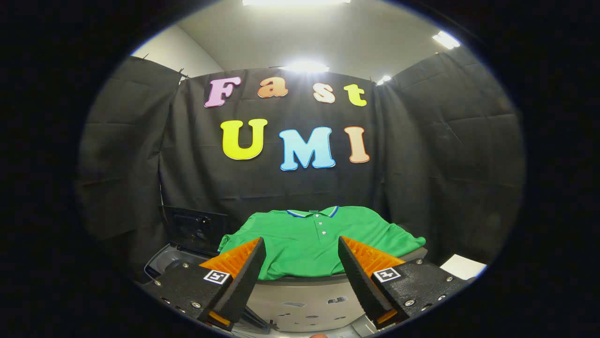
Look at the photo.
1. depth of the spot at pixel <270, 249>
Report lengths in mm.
The depth is 228 millimetres.
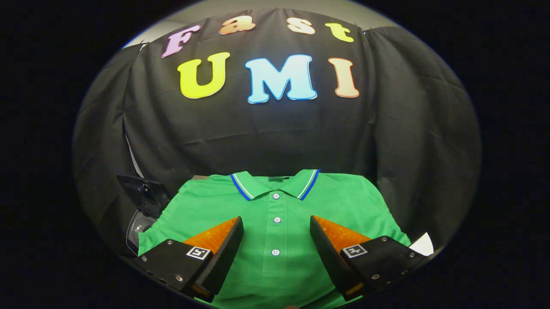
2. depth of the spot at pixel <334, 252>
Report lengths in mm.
The depth is 73 millimetres.
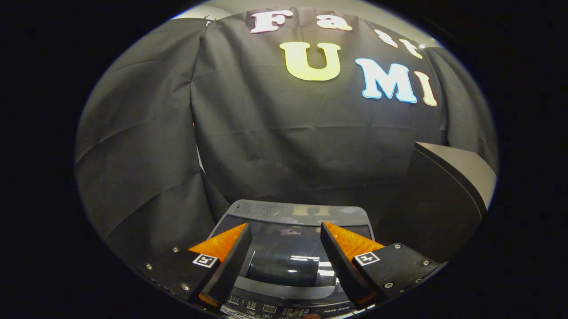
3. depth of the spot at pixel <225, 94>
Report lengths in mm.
The depth is 430 millimetres.
